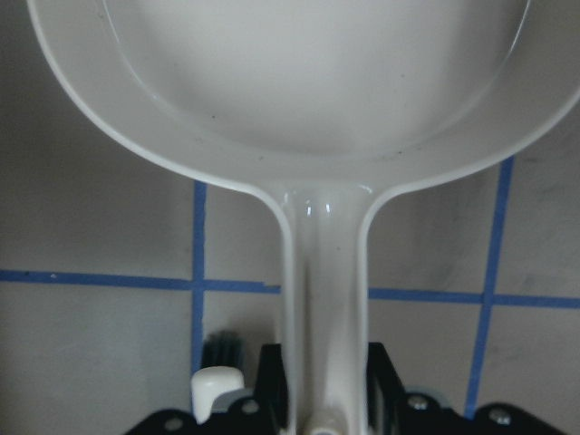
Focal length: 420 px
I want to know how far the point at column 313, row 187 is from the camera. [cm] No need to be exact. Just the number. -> 16
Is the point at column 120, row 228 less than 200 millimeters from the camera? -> no
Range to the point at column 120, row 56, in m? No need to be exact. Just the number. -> 0.19
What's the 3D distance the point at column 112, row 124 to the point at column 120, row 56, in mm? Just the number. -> 55
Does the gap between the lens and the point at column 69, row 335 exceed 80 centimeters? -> no
